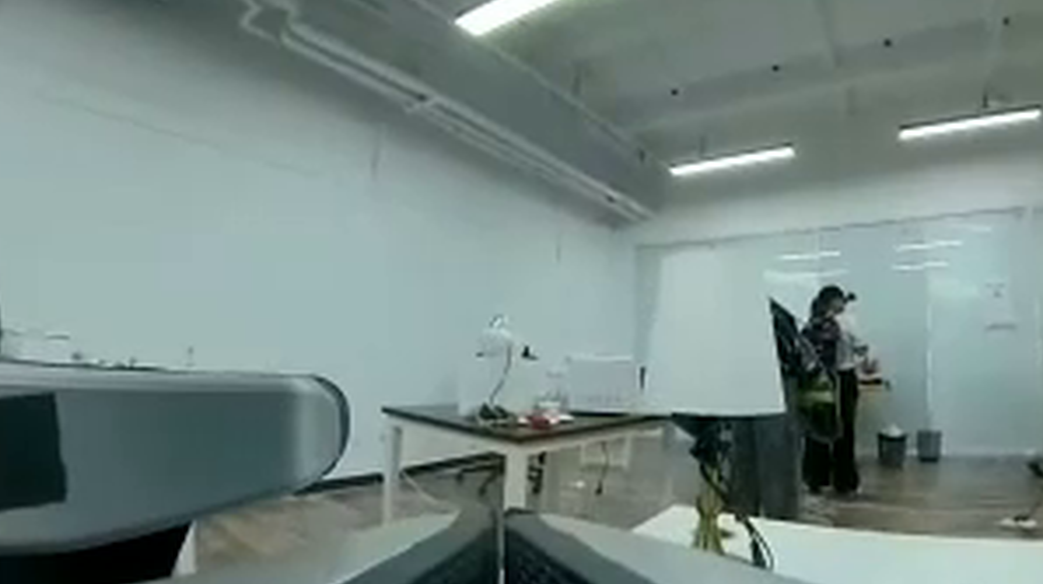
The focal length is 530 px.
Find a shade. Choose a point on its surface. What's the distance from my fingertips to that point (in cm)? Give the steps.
Where the fingertips would meet: pixel (473, 480), depth ~ 10.7 cm
Shade: pixel (708, 354), depth ~ 48.2 cm
Forward = object depth - fingertip depth = 48.2 - 10.7 = 37.5 cm
Right of the fingertips ~ 20.1 cm
Down from the fingertips ~ 6.5 cm
Distance = sqrt(forward**2 + right**2 + down**2) = sqrt(37.5**2 + 20.1**2 + 6.5**2) = 43.0 cm
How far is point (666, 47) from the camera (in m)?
4.260
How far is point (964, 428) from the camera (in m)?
3.742
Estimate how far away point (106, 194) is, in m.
2.436
